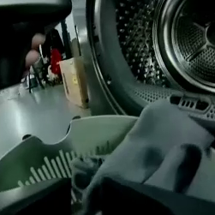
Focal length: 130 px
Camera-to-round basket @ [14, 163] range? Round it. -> 8 inches.
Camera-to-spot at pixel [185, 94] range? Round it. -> 10 inches.
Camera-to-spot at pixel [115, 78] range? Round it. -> 13 inches.
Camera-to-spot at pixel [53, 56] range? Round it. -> 106 inches.
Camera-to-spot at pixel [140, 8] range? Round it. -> 19 inches.
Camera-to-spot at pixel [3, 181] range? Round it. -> 6 inches.
